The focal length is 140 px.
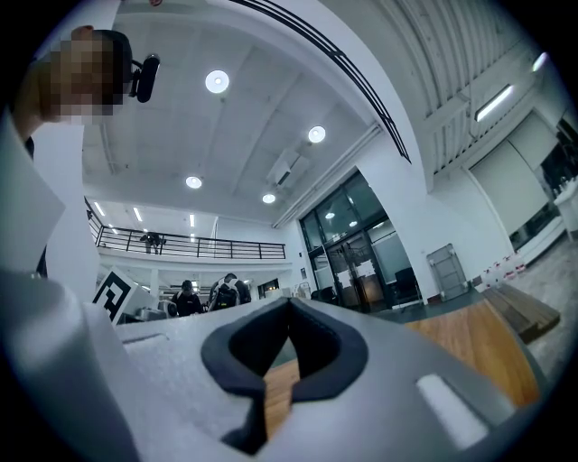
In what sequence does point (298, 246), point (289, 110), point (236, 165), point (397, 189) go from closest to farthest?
point (397, 189), point (289, 110), point (236, 165), point (298, 246)

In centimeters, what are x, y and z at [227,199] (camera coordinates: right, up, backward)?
(-300.5, 145.8, -601.8)

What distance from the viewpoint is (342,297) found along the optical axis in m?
4.32

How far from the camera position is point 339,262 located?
4672 mm

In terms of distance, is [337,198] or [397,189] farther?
[337,198]

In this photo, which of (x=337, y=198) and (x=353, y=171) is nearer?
(x=353, y=171)

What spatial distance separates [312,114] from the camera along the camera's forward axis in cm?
368.7

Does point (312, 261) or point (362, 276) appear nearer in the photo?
point (362, 276)

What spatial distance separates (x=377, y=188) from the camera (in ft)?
11.46

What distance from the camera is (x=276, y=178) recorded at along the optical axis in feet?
15.04

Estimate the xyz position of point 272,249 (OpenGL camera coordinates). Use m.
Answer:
(-0.866, -0.898, -6.356)

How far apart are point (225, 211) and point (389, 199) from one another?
247.22 inches

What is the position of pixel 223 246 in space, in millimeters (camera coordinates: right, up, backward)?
(-2738, -664, -5204)

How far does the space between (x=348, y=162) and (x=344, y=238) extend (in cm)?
269.2

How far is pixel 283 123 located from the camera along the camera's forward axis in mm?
3884

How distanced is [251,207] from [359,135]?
5.64 m

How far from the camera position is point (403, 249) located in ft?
10.05

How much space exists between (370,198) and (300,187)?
10.438ft

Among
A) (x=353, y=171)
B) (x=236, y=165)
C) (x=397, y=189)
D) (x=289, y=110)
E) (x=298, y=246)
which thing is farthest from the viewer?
(x=298, y=246)

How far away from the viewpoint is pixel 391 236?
3.37m

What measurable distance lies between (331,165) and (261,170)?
287.2cm

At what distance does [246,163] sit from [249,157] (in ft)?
1.05

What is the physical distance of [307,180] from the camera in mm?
5735
